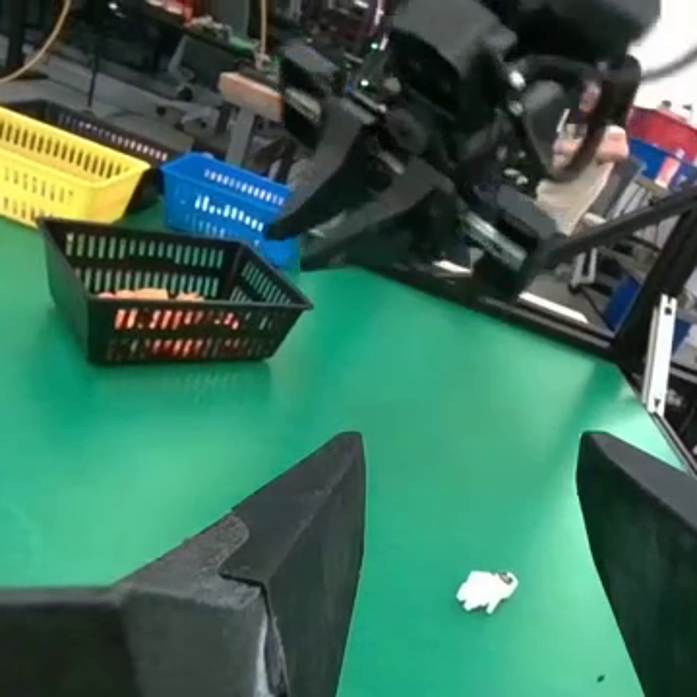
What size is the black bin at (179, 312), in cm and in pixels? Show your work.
Actual size ≈ 16.8 cm
Edges: (50, 288), (300, 313)
Apparent size = √((300 - 50)² + (313 - 288)²) = 251 px
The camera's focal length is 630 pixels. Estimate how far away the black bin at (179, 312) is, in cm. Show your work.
Distance from the camera = focal length × actual size / apparent size = 630 × 16.8 / 251 = 42.2 cm
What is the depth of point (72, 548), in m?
0.271
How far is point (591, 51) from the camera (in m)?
0.325
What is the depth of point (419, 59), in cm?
30.5
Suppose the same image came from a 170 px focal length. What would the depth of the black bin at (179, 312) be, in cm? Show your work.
Distance from the camera = focal length × actual size / apparent size = 170 × 16.8 / 251 = 11.4 cm
